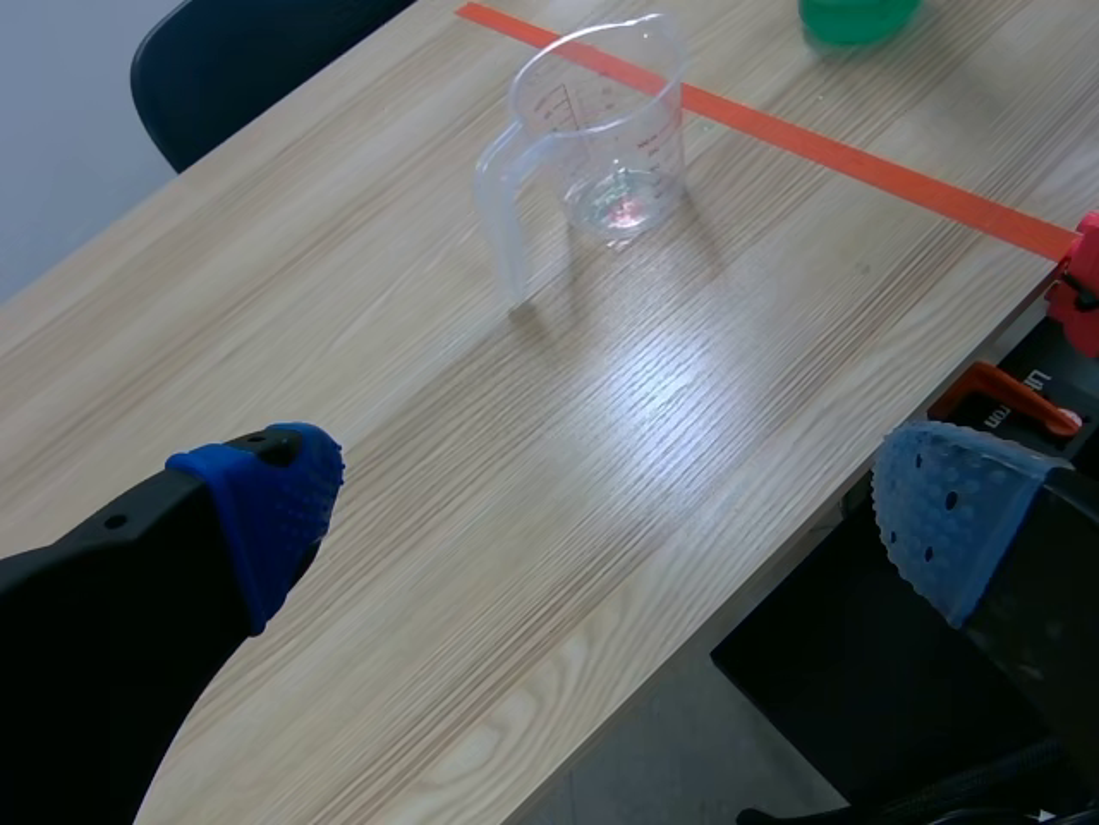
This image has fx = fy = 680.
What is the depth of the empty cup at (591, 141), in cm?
33.7
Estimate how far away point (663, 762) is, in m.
0.905
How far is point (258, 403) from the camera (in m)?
0.414
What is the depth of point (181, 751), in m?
0.308
